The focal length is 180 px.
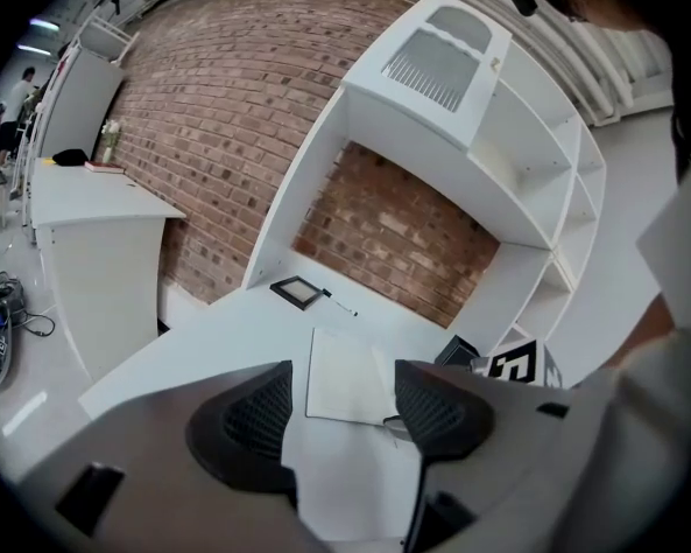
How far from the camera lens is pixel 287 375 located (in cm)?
8.7

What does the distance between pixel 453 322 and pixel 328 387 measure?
1.991 feet

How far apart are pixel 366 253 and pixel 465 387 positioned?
0.638 m

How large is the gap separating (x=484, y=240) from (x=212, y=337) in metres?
0.938

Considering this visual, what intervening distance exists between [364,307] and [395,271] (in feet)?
0.643

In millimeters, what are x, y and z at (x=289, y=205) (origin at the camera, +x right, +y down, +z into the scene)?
(-134, -169, 394)

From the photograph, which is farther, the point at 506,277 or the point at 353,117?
the point at 506,277

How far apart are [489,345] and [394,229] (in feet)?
1.710

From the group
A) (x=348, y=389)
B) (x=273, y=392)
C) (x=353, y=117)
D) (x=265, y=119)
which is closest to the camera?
(x=273, y=392)

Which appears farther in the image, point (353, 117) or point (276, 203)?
point (353, 117)

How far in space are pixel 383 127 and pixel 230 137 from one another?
65.5cm

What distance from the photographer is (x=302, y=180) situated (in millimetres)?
379

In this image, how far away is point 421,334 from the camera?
666 millimetres

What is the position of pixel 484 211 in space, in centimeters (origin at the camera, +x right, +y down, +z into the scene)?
(44.7, -20.9, 46.2)

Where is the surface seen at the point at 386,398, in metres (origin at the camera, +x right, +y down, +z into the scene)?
(0.077, 0.233, 0.293)

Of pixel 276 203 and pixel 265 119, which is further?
pixel 265 119

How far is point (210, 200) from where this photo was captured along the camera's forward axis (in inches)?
24.63

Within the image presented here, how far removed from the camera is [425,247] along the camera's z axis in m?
0.658

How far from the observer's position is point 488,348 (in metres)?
0.439

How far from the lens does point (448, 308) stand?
2.379ft

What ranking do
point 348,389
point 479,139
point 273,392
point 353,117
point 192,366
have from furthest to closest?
point 479,139
point 353,117
point 348,389
point 192,366
point 273,392

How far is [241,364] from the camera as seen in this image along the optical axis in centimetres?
22.1

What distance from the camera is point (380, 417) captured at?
246mm
